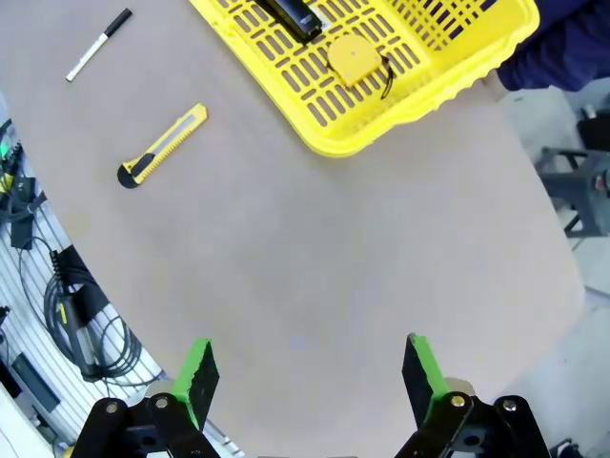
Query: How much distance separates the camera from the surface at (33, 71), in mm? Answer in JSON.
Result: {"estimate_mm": 385}
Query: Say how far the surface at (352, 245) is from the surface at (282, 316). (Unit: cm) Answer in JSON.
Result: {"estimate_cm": 12.5}
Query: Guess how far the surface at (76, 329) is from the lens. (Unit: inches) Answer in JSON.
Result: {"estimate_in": 20.8}
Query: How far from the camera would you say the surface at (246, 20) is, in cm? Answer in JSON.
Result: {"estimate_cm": 38.3}
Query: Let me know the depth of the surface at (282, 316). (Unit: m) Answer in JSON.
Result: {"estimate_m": 0.432}
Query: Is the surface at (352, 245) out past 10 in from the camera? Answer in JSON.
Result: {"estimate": true}
